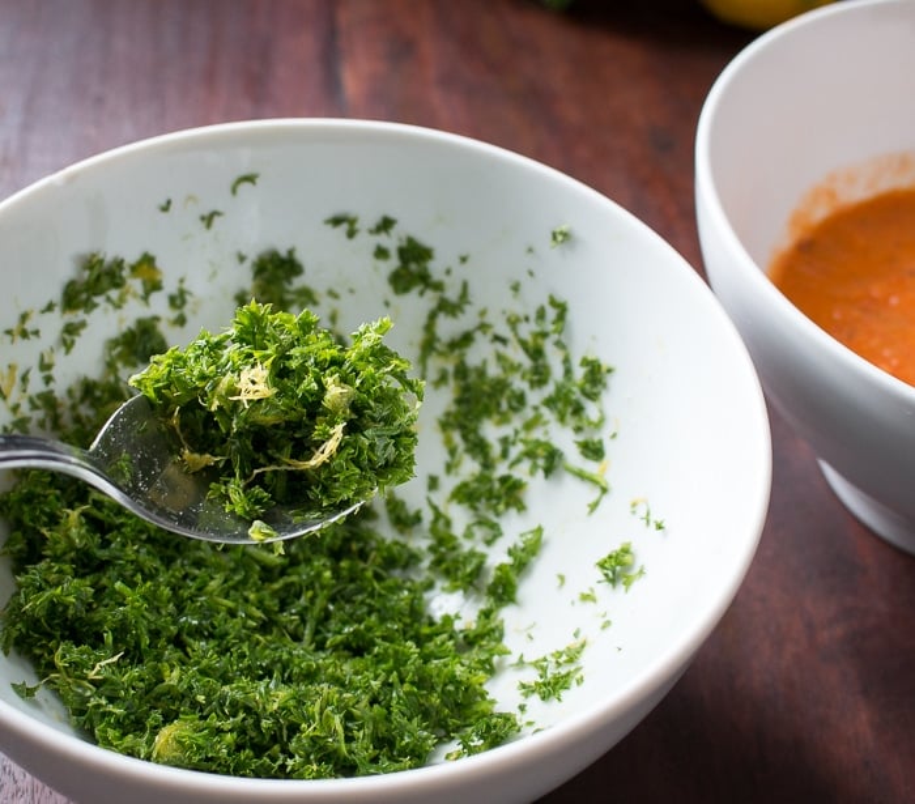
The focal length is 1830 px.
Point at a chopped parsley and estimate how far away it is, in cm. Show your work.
Pixel: (288, 411)
Edge pixels: (131, 382), (416, 432)
Size in pixels = sqrt((416 - 131)^2 + (432 - 382)^2) = 289 px
Real size ≈ 5.2 cm
Distance = focal length * real size / size in pixels = 1830 * 5.2 / 289 = 32.9 cm
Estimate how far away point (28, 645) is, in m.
0.314
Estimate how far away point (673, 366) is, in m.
0.342
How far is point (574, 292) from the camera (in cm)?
36.8
